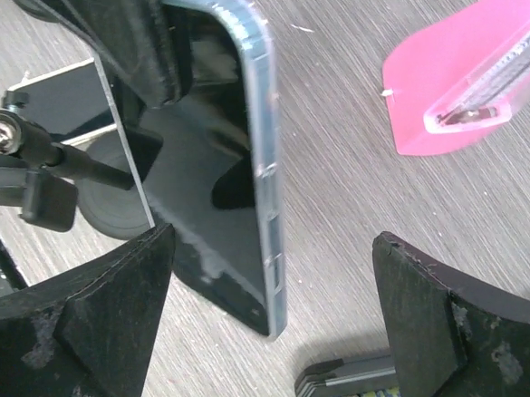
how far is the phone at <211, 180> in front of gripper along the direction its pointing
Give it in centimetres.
approx. 0.9 centimetres
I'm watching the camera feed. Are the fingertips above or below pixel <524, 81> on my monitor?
below
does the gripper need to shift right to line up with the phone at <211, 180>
no
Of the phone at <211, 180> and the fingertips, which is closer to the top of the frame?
the phone at <211, 180>
